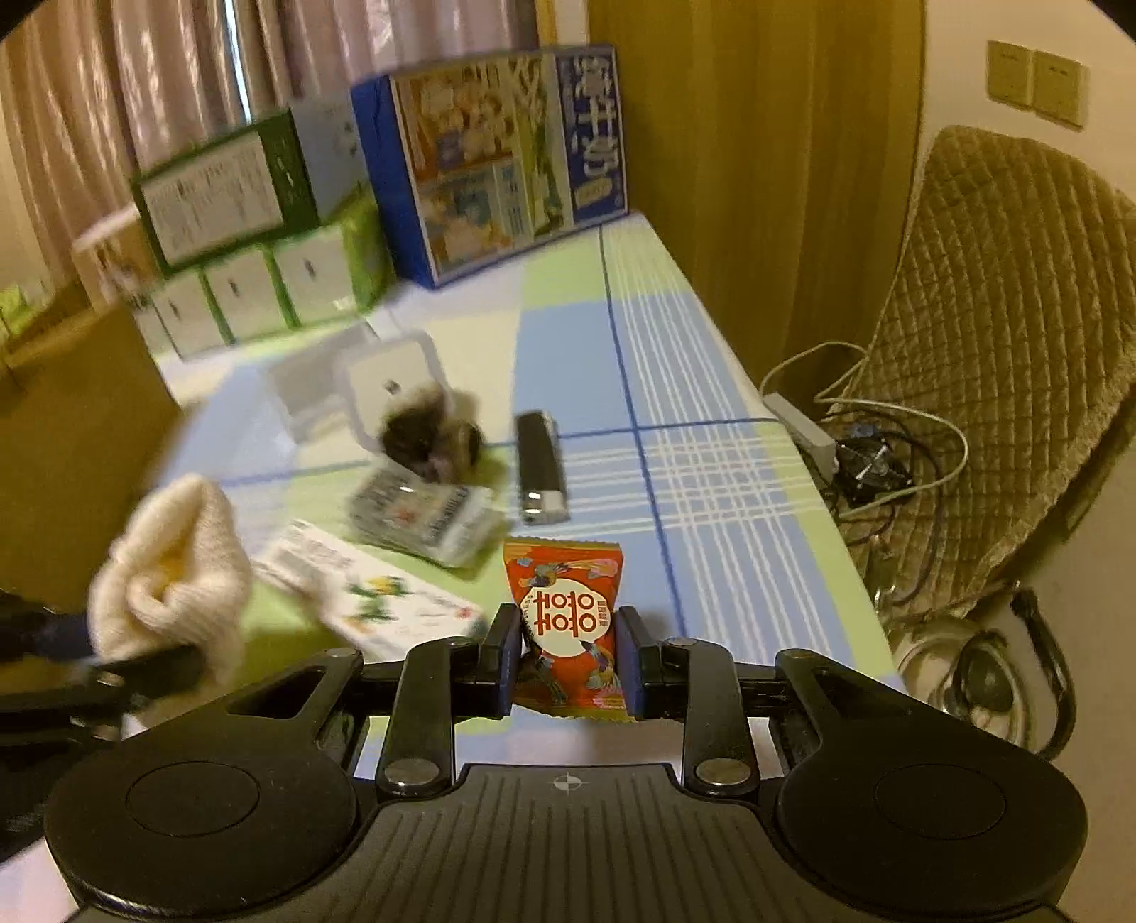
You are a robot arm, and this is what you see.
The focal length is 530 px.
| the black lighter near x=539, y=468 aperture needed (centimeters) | 2.5 |
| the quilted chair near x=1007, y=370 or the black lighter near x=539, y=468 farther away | quilted chair |
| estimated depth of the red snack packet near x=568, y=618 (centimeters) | 13.6 |
